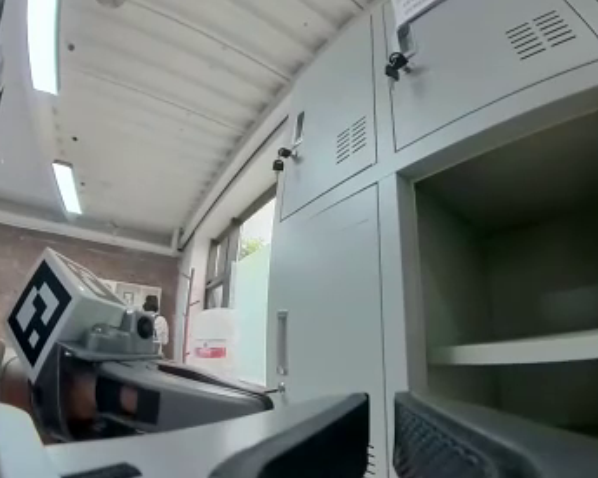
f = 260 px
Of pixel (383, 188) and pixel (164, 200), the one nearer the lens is pixel (383, 188).
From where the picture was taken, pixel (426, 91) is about 29.3cm away.
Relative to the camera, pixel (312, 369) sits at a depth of 35.2cm.
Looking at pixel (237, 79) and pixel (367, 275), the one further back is pixel (237, 79).
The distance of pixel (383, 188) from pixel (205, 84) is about 223.9cm.
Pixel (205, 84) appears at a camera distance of 202.1cm.
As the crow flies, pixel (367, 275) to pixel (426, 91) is 25.1cm.
